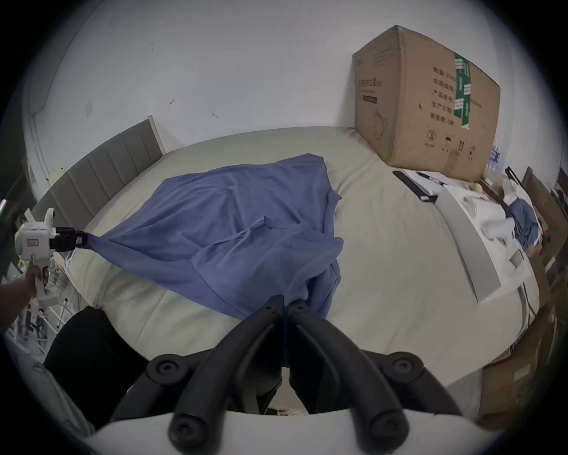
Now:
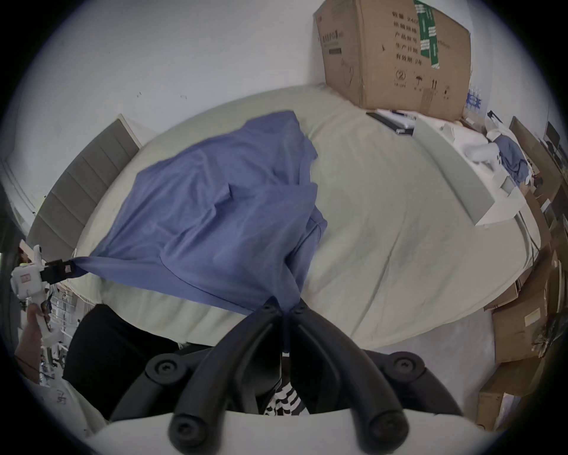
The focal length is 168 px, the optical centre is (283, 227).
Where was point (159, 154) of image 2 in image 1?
[183, 170]
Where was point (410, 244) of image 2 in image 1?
[415, 326]
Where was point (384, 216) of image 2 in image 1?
[397, 296]
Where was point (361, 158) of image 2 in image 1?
[385, 229]
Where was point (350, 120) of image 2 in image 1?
[378, 180]
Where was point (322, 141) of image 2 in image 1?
[349, 202]
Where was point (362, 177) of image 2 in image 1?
[383, 251]
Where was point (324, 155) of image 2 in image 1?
[350, 221]
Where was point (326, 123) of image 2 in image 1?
[354, 180]
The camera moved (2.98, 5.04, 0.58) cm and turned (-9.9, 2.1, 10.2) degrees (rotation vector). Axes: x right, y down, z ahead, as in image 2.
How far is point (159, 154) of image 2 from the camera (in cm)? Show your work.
Same point in image 1: (183, 170)
Lens distortion: too large to triangulate
Depth by eye: about 57.0 cm
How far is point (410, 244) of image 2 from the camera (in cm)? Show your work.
Same point in image 1: (415, 326)
Lens distortion: too large to triangulate
Depth by eye: about 17.7 cm
